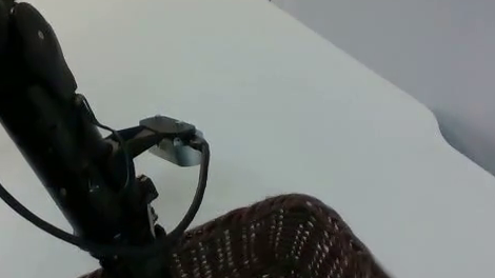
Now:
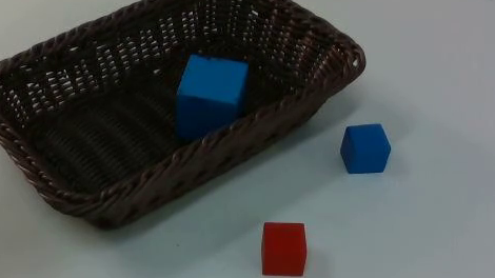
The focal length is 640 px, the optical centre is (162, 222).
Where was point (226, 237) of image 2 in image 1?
out of view
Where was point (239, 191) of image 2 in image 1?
out of view
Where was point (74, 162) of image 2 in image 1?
out of view
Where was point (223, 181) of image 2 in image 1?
out of view
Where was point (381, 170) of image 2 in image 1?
out of view
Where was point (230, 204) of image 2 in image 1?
out of view
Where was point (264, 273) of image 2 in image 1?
out of view
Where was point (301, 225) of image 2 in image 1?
out of view
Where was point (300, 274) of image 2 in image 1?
out of view
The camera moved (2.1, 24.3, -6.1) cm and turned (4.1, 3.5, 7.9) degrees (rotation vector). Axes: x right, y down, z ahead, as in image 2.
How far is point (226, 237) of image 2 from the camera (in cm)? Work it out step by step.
Match in image 1: out of view, so can't triangulate
Estimated depth ~ 49.8 cm
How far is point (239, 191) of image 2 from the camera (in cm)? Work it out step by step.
Match in image 1: out of view, so can't triangulate
Estimated depth ~ 53.0 cm
